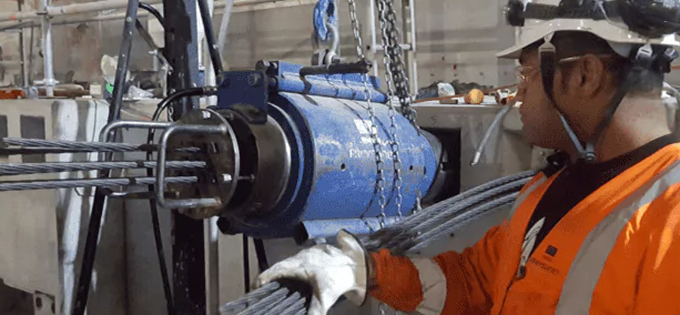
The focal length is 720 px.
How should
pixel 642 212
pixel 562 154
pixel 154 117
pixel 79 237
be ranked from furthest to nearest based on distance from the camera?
pixel 79 237 > pixel 154 117 > pixel 562 154 > pixel 642 212

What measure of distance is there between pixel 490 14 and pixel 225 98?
389 cm

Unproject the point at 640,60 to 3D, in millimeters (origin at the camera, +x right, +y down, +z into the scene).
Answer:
(672, -218, 1686)

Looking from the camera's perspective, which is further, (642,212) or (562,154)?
(562,154)

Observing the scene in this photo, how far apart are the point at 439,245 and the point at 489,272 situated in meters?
0.17

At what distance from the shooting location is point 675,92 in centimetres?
237

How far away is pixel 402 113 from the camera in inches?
98.7

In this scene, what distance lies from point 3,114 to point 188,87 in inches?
102

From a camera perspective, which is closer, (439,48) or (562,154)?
(562,154)

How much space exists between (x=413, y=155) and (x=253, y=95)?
1.97 ft

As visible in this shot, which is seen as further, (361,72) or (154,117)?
(154,117)

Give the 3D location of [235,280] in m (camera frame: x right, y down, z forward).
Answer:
(-0.55, 0.65, 3.80)

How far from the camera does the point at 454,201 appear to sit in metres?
2.37

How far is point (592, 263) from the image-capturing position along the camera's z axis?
5.24ft

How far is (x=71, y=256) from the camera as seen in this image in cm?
437

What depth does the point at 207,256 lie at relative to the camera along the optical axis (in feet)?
12.2

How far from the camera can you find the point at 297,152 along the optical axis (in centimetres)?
208

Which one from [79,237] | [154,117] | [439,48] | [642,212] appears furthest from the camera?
[439,48]

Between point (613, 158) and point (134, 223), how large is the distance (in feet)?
11.4

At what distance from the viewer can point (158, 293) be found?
4517 millimetres

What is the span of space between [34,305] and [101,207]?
73.3 inches

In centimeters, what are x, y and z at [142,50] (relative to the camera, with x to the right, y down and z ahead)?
(-222, -120, 796)

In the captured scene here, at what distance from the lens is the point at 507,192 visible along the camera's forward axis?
2.45 meters
